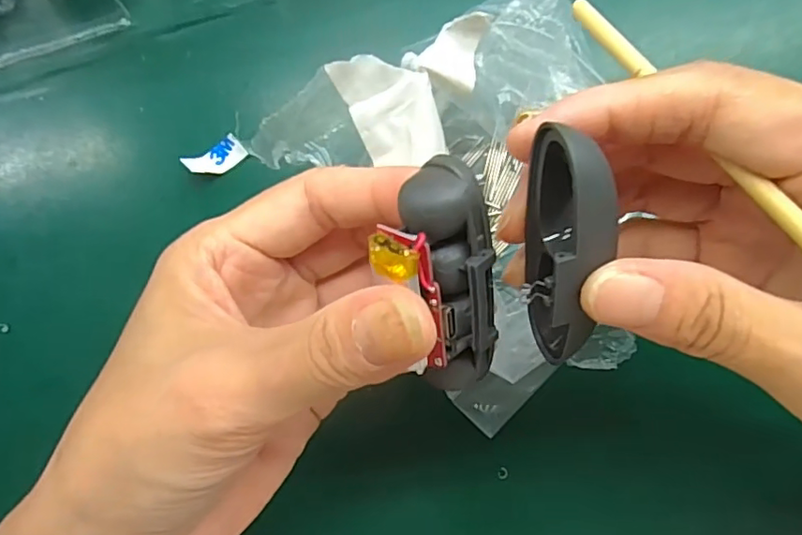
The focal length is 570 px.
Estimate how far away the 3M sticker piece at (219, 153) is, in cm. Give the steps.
Endpoints: (190, 172), (243, 145)
True size ≈ 2.4 cm
Size in pixels = sqrt((243 - 190)^2 + (172 - 145)^2) = 59 px
Depth = focal length * true size / size in pixels = 570 * 2.4 / 59 = 23.2 cm
